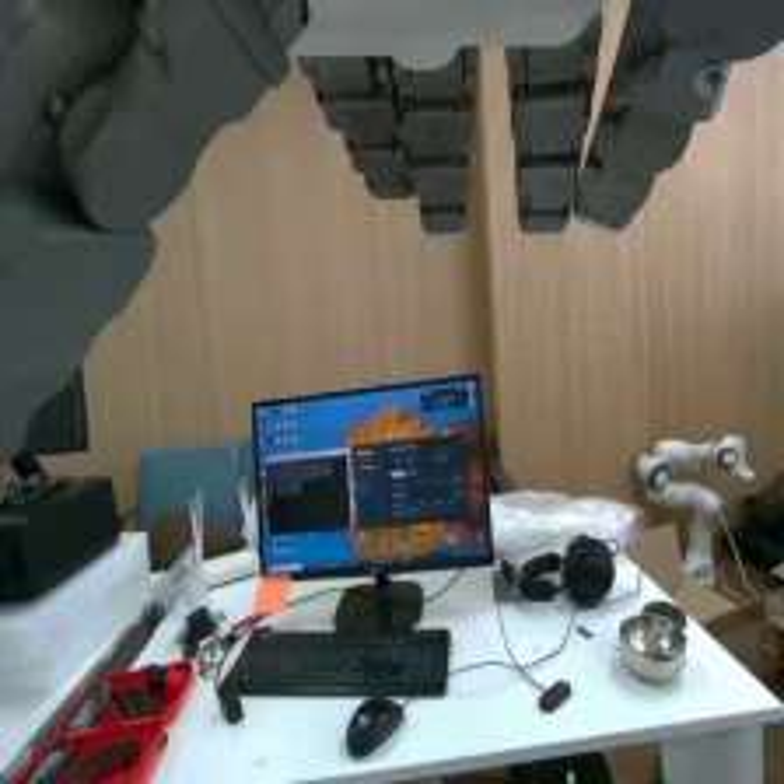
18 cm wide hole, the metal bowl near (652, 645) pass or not yes
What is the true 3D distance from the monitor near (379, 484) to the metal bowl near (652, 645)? Around 58.9 cm.
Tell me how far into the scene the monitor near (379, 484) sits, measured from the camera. The camera is 111.3 cm from the monitor near (379, 484).
